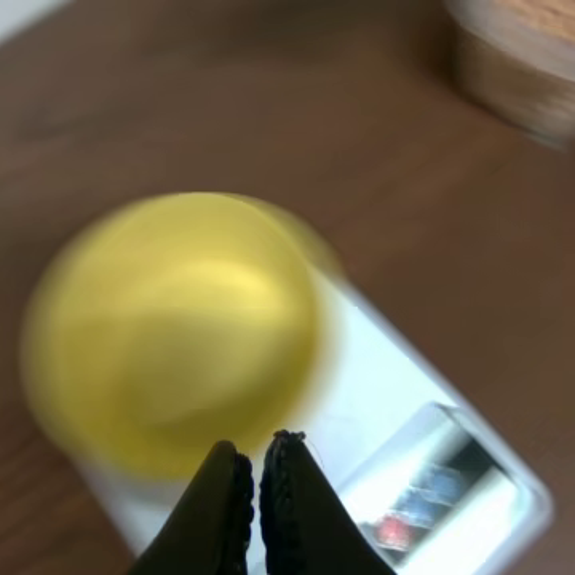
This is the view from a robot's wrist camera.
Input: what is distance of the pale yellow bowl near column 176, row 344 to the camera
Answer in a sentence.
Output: That's 23.9 cm.
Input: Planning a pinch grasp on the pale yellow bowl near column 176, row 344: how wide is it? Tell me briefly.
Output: Close to 11.4 cm.
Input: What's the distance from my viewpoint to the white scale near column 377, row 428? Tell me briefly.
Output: 23.5 cm, roughly.
